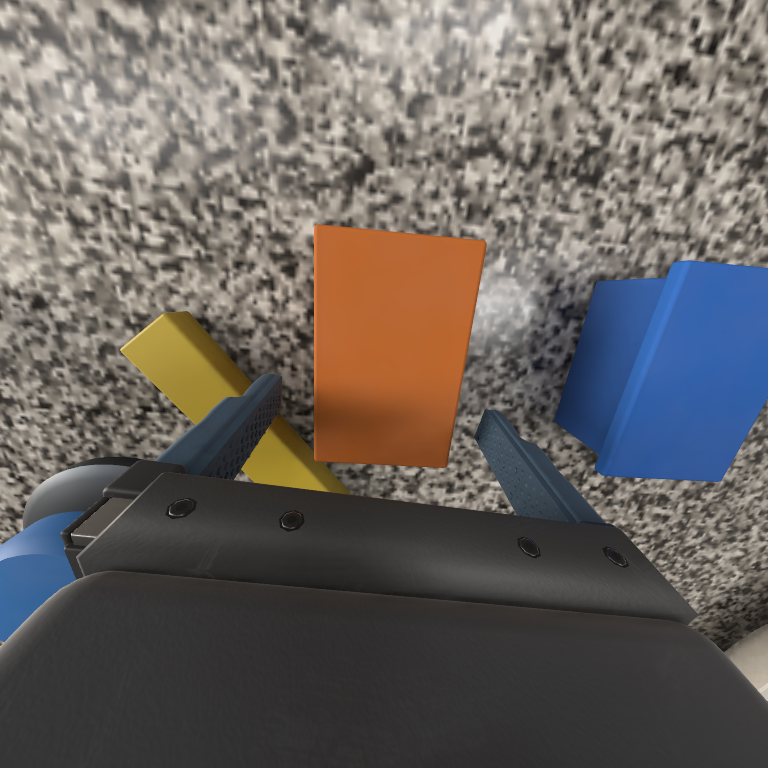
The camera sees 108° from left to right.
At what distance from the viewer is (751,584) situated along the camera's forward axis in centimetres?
27.1

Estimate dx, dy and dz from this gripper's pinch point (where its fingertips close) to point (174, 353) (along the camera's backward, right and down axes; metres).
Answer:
(-0.008, -0.122, -0.031)

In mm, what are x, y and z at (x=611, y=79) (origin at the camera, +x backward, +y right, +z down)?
(-143, 119, -159)

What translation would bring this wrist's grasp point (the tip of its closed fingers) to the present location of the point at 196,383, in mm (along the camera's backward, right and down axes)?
(-14, -114, -14)

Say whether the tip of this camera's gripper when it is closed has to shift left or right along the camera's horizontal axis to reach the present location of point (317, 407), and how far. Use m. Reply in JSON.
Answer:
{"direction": "left", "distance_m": 0.033}

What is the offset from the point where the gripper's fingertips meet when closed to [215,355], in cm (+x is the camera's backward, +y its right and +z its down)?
(-1.8, -10.5, -3.1)

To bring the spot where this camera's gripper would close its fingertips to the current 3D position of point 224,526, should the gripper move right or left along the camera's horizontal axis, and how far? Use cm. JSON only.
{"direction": "left", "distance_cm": 3.0}

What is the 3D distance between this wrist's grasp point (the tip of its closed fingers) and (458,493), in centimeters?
12.2

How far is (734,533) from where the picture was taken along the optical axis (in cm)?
24.9

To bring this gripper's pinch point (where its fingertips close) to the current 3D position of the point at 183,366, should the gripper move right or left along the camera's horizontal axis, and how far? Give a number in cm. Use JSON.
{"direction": "left", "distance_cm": 11.9}

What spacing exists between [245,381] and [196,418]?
0.120ft

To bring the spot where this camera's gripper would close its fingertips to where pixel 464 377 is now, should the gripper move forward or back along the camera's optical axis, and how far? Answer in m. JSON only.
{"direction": "forward", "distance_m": 0.041}

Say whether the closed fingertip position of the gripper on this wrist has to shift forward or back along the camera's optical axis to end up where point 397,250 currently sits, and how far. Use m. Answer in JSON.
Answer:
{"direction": "back", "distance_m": 0.039}

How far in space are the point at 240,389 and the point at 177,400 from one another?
38 millimetres

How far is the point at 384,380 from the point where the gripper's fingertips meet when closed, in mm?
26

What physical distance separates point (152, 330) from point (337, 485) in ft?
0.505

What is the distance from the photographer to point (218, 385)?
0.167 metres

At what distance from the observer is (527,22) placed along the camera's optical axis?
0.135 metres

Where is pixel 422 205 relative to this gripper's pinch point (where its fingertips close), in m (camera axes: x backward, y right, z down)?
(-0.006, 0.022, -0.117)

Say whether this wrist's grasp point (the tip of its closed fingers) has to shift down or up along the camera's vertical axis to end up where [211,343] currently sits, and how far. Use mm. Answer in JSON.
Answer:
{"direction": "up", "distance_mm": 39}
